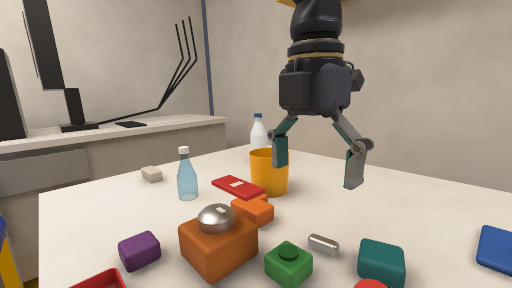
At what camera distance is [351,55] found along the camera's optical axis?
1.551 metres

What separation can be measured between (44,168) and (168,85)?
1334mm

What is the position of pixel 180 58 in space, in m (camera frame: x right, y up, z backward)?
(-0.863, 0.978, -2.622)

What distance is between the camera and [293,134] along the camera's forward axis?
203.7cm

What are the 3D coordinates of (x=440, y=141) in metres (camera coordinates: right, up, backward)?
(1.031, 0.014, -1.281)

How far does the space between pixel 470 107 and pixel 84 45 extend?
2829 mm

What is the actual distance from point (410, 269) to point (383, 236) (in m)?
0.081

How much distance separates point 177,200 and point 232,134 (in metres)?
2.122

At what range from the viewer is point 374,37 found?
143.0 cm

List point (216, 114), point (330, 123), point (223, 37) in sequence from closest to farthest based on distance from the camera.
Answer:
1. point (330, 123)
2. point (223, 37)
3. point (216, 114)

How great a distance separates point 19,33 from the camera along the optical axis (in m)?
1.753

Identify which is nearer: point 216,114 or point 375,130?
point 375,130

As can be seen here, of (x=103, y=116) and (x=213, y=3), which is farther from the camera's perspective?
(x=213, y=3)

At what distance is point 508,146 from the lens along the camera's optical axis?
1094 mm

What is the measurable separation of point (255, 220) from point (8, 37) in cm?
243.5

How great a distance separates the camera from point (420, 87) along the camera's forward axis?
130.4 cm

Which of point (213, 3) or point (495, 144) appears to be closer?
point (495, 144)

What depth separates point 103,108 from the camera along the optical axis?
2186 millimetres

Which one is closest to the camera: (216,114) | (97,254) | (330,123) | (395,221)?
(97,254)

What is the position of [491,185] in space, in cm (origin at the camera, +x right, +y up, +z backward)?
(119.3, -21.0, -116.1)

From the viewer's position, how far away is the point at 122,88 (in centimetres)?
227.0

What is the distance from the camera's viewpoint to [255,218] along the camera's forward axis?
1.495ft

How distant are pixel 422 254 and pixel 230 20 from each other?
8.322 feet
